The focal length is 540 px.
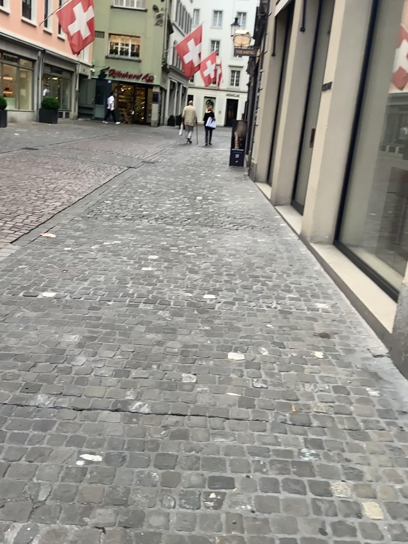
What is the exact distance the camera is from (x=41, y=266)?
4.61 m

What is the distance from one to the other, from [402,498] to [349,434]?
420 mm

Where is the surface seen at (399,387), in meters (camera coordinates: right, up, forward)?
(1.07, -0.63, 2.93)

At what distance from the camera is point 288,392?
9.20 feet

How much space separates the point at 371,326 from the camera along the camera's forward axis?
352 cm

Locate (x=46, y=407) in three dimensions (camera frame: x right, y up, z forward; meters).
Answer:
(-0.72, -0.62, 2.49)

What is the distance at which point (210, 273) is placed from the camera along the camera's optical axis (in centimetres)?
472

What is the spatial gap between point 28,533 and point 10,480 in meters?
0.29

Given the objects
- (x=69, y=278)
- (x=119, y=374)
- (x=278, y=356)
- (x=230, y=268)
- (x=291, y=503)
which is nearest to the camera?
(x=291, y=503)

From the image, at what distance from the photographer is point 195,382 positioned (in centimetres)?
285

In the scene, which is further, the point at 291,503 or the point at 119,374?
the point at 119,374

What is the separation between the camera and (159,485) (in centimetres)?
203

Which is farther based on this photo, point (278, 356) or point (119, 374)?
point (278, 356)

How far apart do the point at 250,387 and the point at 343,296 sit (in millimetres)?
1815

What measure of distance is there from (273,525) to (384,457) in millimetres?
688

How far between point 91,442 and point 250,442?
67 centimetres

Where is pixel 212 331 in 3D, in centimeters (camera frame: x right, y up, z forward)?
(6, -39, 352)

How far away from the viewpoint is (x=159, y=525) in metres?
1.84

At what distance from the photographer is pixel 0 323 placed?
3.39 metres

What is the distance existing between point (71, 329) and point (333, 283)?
2.36 metres

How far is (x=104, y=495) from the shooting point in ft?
6.41

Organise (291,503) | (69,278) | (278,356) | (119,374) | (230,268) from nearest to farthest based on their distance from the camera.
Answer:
(291,503)
(119,374)
(278,356)
(69,278)
(230,268)
